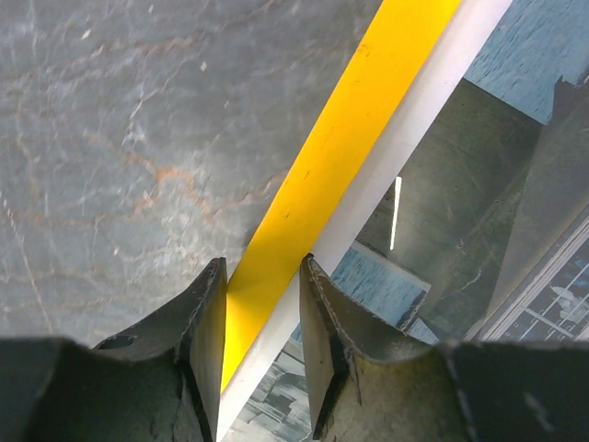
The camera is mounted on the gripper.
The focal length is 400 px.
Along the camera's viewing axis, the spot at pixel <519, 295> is 6.1 inches out.
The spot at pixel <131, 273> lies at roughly 6.9 inches from the camera.
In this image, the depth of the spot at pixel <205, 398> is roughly 3.3 inches.
